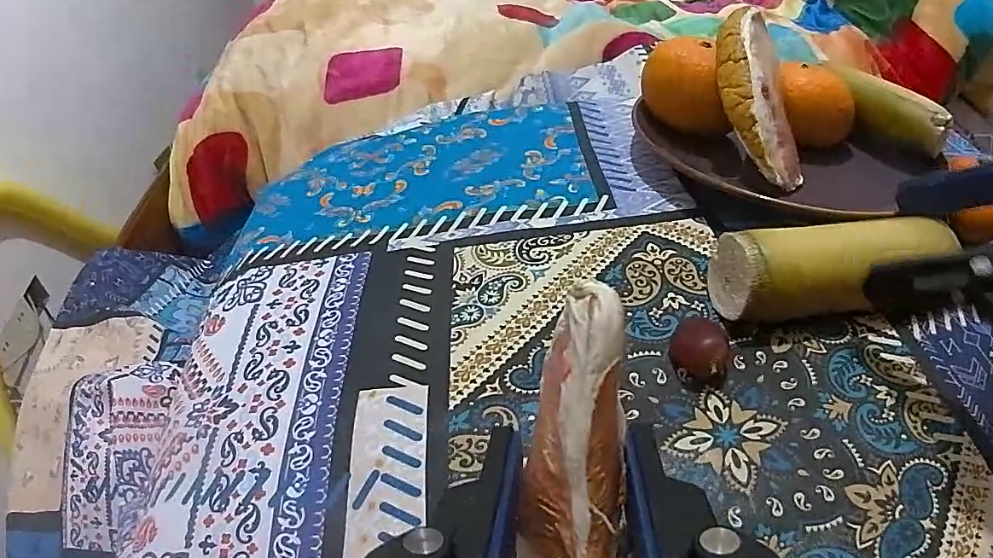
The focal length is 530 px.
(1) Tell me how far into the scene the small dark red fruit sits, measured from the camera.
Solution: 169 mm.
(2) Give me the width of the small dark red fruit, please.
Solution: Around 21 mm, I'd say.
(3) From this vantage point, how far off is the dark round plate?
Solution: Somewhere near 258 mm.
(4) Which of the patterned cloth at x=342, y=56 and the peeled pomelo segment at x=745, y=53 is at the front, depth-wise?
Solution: It's the peeled pomelo segment.
